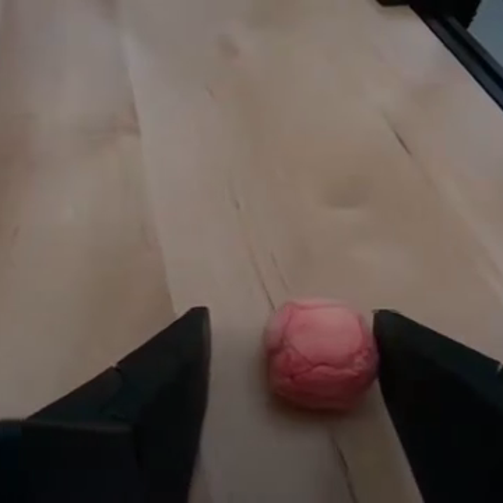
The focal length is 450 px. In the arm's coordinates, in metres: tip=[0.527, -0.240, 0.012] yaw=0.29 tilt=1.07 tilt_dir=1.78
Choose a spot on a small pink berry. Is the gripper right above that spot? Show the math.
Small pink berry: at (320, 354)
Where the gripper would land: (292, 334)
Offset right in the picture ~ 0.004 m
Offset up in the picture ~ -0.008 m
Picture right, in the arm's axes = (cos(yaw), sin(yaw)) = (cos(0.29), sin(0.29)) = (0.958, 0.286)
Picture up, in the arm's axes = (-sin(yaw), cos(yaw)) = (-0.286, 0.958)
Move = offset right * picture right + offset up * picture up = 0.004 * (0.958, 0.286) + (-0.008) * (-0.286, 0.958) = (0.006, -0.007) m
Target = tip + move = (0.527, -0.240) + (0.006, -0.007) = (0.533, -0.247) m
Distance to move = sqrt(0.006**2 + (-0.007)**2) = 0.009 m
Lined up (within 0.02 m)? 0.009 < 0.02, so yes
